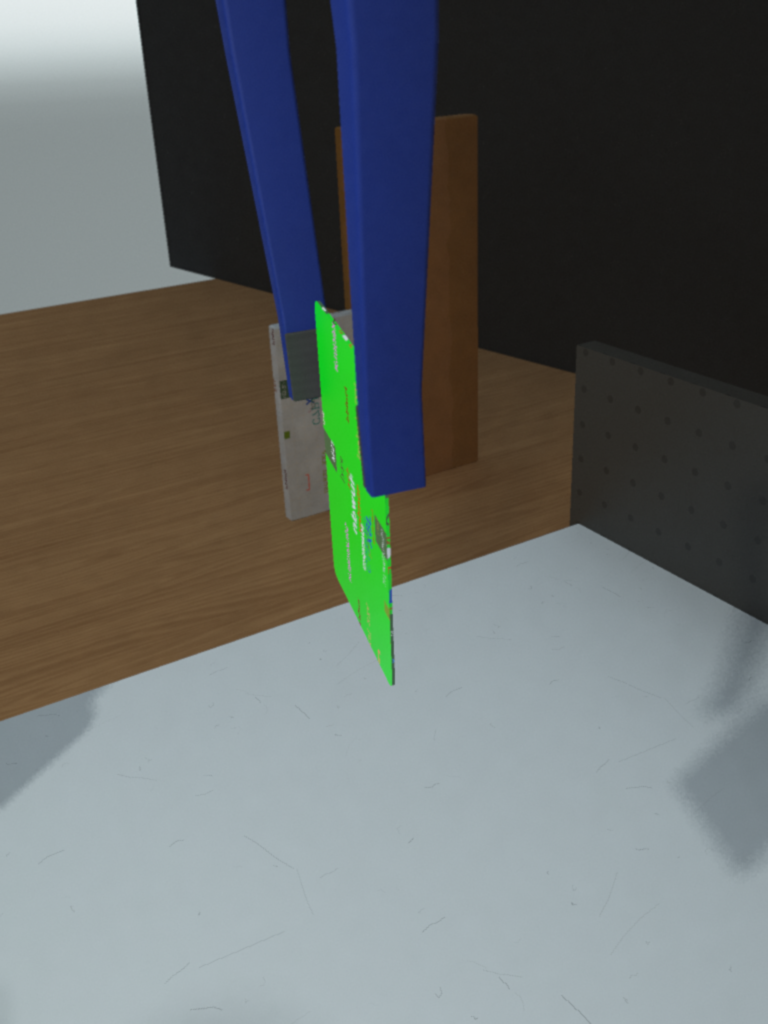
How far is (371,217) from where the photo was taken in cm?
18.4

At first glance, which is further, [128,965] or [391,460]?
[128,965]

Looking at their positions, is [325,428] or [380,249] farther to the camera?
[325,428]

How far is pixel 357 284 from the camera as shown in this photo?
0.633 feet

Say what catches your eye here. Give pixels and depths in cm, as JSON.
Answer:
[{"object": "card", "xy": [352, 501], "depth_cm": 26.4}]

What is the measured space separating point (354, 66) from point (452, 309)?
8.107 ft

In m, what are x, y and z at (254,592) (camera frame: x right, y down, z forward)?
(-0.278, 0.173, 2.220)

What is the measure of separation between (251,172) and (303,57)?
4.09 m

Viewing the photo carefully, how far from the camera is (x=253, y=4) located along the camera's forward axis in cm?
25.8

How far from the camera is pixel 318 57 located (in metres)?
3.93

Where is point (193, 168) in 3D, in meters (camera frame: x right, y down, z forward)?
(-0.889, -1.603, 4.823)

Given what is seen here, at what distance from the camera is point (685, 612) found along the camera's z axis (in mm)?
789

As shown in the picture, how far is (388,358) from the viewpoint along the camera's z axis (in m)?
0.20

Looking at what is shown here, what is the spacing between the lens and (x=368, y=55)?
6.54 inches

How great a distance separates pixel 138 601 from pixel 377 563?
2.03 m

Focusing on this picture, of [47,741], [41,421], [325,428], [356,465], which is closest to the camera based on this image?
[356,465]

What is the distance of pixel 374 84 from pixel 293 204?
0.341ft

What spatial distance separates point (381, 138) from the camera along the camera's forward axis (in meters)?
0.17
